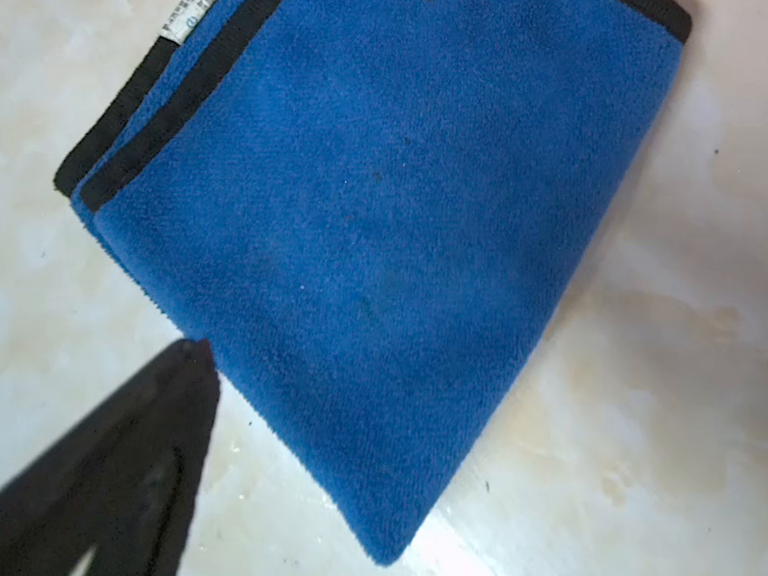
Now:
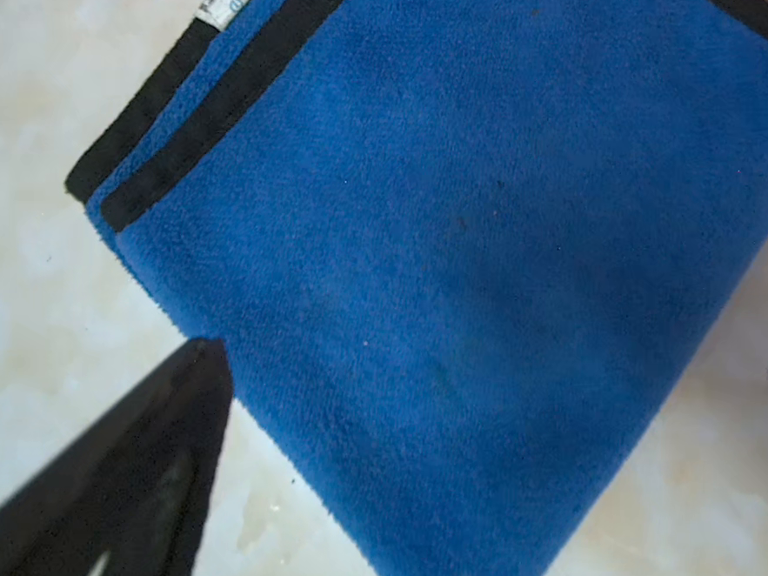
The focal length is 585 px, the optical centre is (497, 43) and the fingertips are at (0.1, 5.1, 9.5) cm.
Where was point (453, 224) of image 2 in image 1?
[370, 179]
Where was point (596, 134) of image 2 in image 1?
[484, 91]
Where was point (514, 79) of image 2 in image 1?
[416, 54]
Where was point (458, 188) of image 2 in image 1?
[374, 148]
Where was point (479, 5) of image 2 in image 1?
out of view
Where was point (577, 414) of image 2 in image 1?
[479, 326]
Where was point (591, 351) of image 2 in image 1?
[488, 271]
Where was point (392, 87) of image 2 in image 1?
[318, 73]
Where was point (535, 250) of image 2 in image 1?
[439, 192]
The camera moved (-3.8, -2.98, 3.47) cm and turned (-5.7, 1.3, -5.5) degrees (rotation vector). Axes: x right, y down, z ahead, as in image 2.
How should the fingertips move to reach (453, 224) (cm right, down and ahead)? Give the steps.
In image 1: (370, 179)
Lens distortion: small
With the camera's turn undone = (370, 179) rotated by (5.7, -1.3, 5.5) degrees = (349, 106)
Disparity in y = 106 - 224 = -118 px
Pixels from centre = 106 - 43 = 63 px
Depth = (focal length * move down - pixels from centre * move ahead) / disparity = (585 * (-2.98) - 63 * 3.47) / (-118) = (-1743.3 - 218.61) / (-118) = -1961.91 / (-118) = 16.6 cm
Right of the camera: about -1.3 cm
Down from the camera: about 4.8 cm
Offset = (right, down, depth) - fingertips = (-1.3, 4.8, 16.6) - (0.1, 5.1, 9.5) = (-1.4, -0.3, 7.1) cm
Between the fingers? no
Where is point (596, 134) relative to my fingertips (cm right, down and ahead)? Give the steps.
In image 1: (484, 91)
Lens distortion: small
With the camera's turn undone = (484, 91) rotated by (5.7, -1.3, 5.5) degrees = (469, 31)
Disparity in x = 469 - 596 = -127 px
Pixels from centre = 469 - 497 = -28 px
Depth = (focal length * move right - pixels from centre * move ahead) / disparity = (585 * (-3.8) - (-28) * 3.47) / (-127) = (-2223 - (-97.16)) / (-127) = -2125.84 / (-127) = 16.7 cm
Right of the camera: about 2.8 cm
Down from the camera: about 2.4 cm
Offset = (right, down, depth) - fingertips = (2.8, 2.4, 16.7) - (0.1, 5.1, 9.5) = (2.7, -2.7, 7.2) cm
Between the fingers? no
